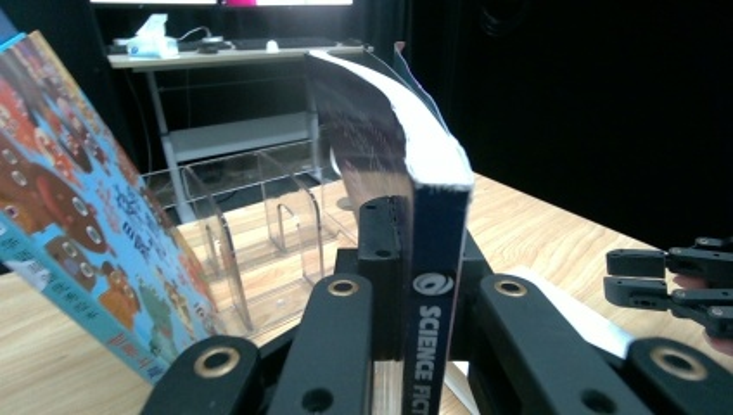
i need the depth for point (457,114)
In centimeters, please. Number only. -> 164.1
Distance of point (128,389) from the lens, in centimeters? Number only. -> 30.2
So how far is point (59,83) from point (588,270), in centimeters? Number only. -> 53.8
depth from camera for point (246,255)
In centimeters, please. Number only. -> 45.5
